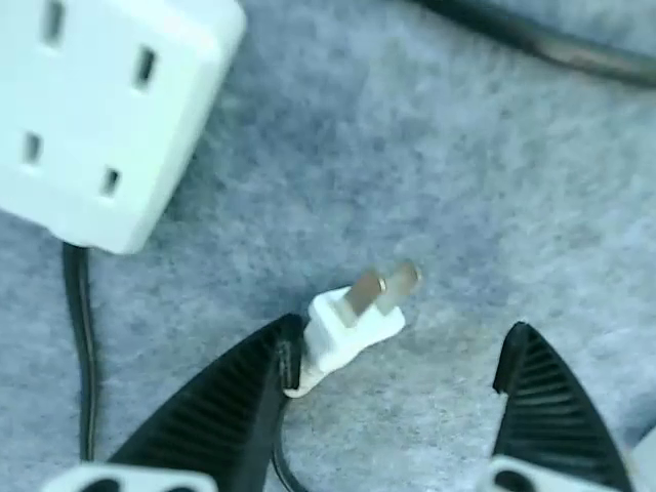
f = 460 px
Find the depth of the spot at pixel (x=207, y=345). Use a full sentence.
The spot at pixel (x=207, y=345) is at a depth of 0.146 meters.
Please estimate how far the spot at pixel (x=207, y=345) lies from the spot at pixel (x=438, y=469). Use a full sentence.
A string stretched from the spot at pixel (x=207, y=345) to the spot at pixel (x=438, y=469) would measure 0.108 meters.
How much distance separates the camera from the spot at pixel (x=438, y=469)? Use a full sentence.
The spot at pixel (x=438, y=469) lies at roughly 0.186 meters from the camera.
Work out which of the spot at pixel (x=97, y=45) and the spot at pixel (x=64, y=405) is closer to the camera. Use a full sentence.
Depth-wise, of the spot at pixel (x=97, y=45) and the spot at pixel (x=64, y=405), the nearer is the spot at pixel (x=97, y=45).
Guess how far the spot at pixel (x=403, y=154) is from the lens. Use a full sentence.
From the lens, the spot at pixel (x=403, y=154) is about 0.112 meters away.
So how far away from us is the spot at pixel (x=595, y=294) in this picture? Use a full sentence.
The camera is separated from the spot at pixel (x=595, y=294) by 0.137 meters.
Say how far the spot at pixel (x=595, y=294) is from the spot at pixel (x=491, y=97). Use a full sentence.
The distance from the spot at pixel (x=595, y=294) to the spot at pixel (x=491, y=97) is 0.071 meters.
